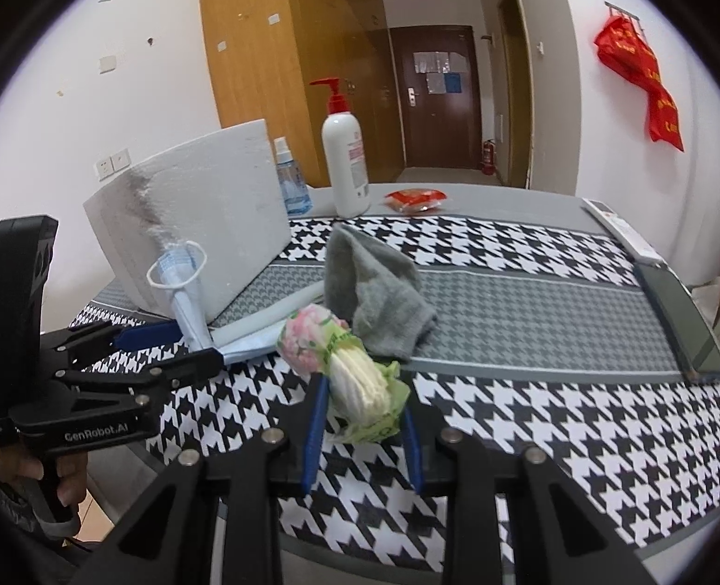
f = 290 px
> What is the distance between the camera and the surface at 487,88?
258.8 centimeters.
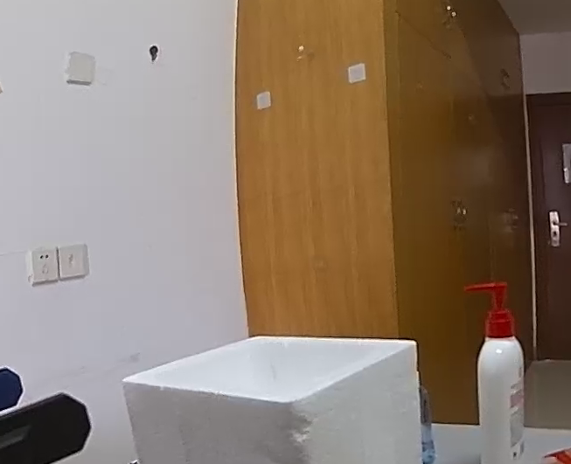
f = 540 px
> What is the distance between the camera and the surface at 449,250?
207.0 centimeters.
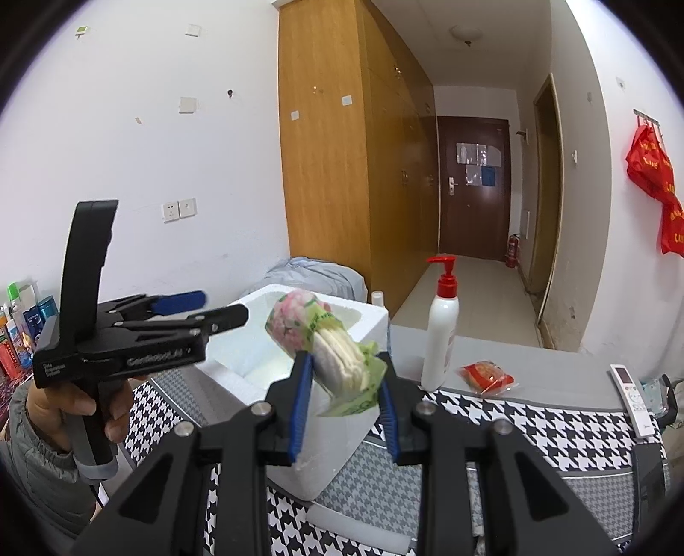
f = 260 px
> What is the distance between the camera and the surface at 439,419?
6.9 centimeters.
